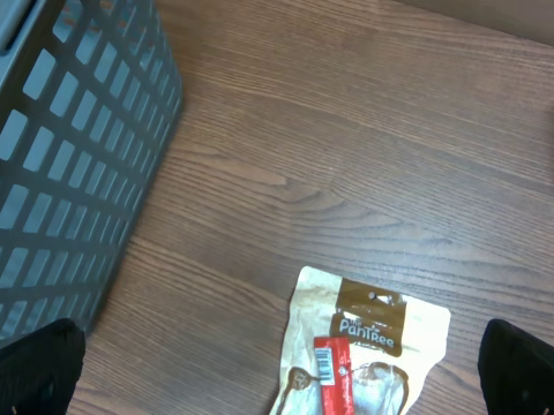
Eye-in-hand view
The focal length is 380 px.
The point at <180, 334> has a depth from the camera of 15.6 inches.
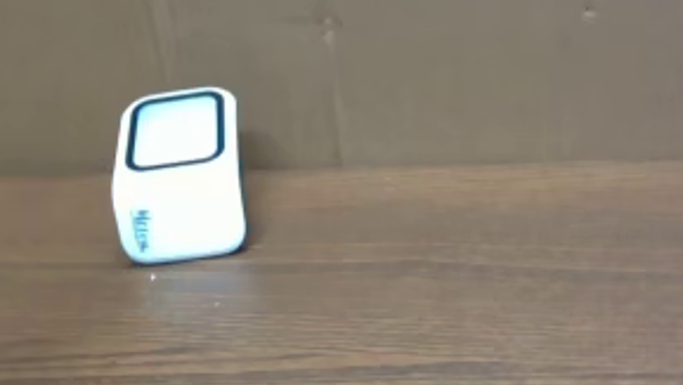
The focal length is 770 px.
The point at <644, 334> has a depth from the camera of 16.3 inches.
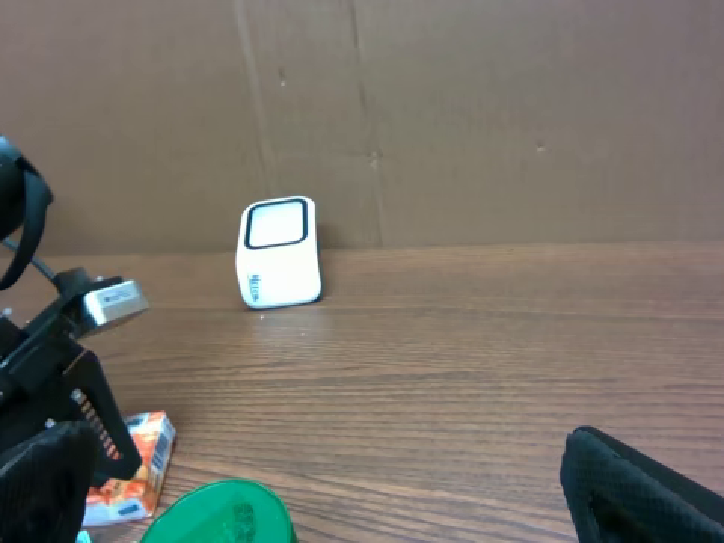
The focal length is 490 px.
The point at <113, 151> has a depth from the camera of 27.6 inches.
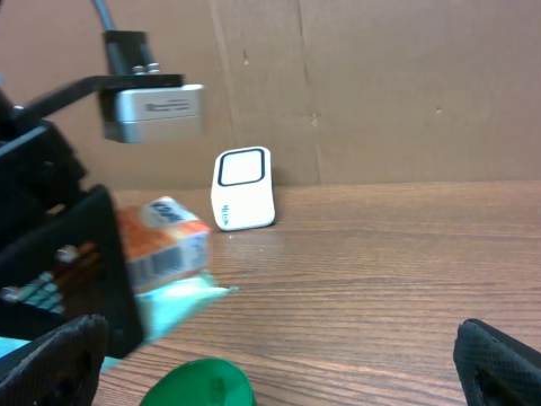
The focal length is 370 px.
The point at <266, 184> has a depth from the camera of 20.8 inches.
